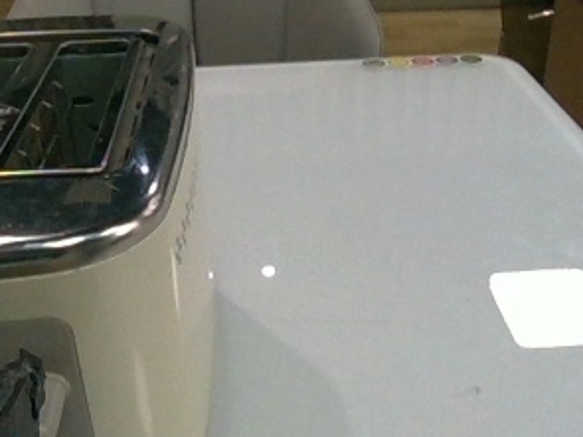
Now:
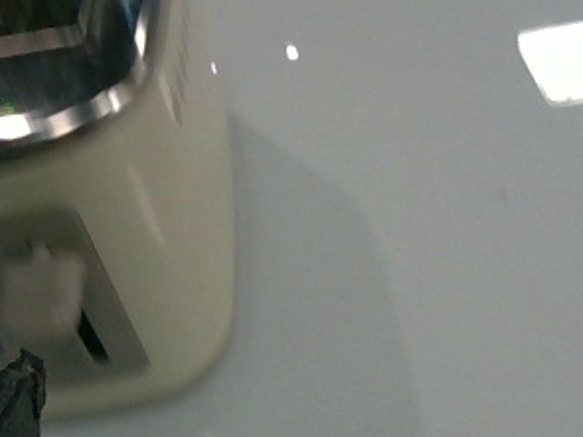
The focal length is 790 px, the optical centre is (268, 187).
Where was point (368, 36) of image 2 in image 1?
[355, 234]
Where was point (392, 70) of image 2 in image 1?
[375, 266]
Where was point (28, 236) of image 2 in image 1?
[18, 347]
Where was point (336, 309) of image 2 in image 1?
out of view
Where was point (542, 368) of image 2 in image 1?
out of view
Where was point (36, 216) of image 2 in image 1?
[30, 326]
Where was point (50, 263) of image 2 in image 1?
hidden
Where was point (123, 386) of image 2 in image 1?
out of view
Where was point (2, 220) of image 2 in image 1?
out of view
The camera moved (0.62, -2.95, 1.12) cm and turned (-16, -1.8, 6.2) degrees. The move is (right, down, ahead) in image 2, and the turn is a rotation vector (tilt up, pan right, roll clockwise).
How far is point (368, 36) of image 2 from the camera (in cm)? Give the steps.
Match in image 1: (355, 234)
Lens distortion: small
Corrected for the turn = (355, 234) rotated by (16, 1.8, -6.2) degrees = (375, -1)
Shift in y = -1 − 36 = -37 px
Pixels from centre = -1 − 187 = -188 px
Depth = (focal length × move down − pixels from centre × move ahead) ÷ shift = (790 × (-2.95) − (-188) × 1.12) ÷ (-37) = (-2330.5 − (-210.56)) ÷ (-37) = -2119.94 ÷ (-37) = 57.3 cm
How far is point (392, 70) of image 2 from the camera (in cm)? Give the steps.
Match in image 1: (375, 266)
Lens distortion: small
Corrected for the turn = (375, 266) rotated by (16, 1.8, -6.2) degrees = (398, 30)
Shift in y = 30 − 70 = -40 px
Pixels from centre = 30 − 187 = -157 px
Depth = (focal length × move down − pixels from centre × move ahead) ÷ shift = (790 × (-2.95) − (-157) × 1.12) ÷ (-40) = (-2330.5 − (-175.84)) ÷ (-40) = -2154.66 ÷ (-40) = 53.9 cm
